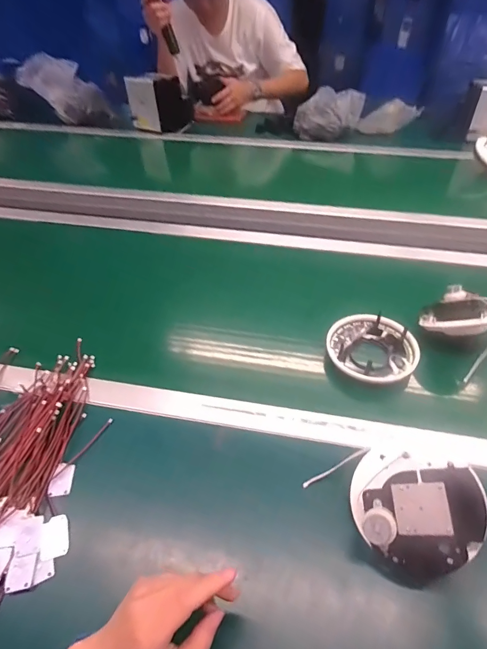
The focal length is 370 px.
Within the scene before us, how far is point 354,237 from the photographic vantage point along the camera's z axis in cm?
84.8

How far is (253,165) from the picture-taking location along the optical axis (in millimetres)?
1595

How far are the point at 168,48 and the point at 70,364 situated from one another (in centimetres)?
114.8

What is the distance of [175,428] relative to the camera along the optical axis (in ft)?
1.65

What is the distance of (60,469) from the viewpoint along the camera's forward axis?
17.28 inches

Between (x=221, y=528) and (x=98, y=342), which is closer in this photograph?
(x=221, y=528)

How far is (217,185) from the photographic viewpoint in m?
1.56

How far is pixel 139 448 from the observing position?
18.83 inches

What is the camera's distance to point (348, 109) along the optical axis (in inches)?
47.30

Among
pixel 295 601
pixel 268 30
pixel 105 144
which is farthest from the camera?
pixel 105 144

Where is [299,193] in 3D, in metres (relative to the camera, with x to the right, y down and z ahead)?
(0.220, -0.492, 1.442)

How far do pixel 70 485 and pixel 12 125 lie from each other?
4.947ft

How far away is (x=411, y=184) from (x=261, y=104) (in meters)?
0.75

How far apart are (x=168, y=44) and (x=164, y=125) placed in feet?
0.71

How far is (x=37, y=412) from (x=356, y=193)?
118.0 centimetres

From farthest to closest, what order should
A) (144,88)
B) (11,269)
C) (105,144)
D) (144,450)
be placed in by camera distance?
(105,144) → (144,88) → (11,269) → (144,450)

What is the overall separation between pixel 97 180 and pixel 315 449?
4.963ft

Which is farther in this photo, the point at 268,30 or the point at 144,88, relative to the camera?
the point at 268,30

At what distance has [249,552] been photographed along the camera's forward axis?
1.671 feet

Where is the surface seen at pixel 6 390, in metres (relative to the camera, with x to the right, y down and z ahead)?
(-0.328, 0.095, 0.533)

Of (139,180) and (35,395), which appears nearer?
(35,395)

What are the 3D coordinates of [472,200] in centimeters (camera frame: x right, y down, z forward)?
(64.6, -34.4, 102.0)

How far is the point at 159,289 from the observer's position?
0.97m
